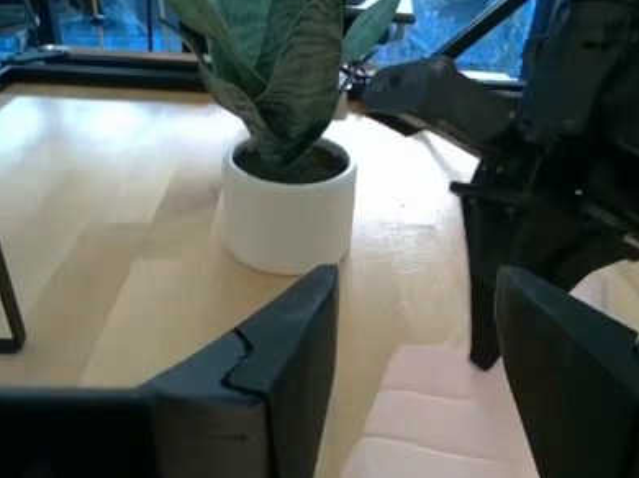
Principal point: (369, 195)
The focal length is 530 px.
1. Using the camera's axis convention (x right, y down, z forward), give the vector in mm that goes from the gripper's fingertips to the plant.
(-54, -100, 170)
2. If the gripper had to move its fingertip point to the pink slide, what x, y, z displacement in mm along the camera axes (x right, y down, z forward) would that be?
(29, 111, 176)
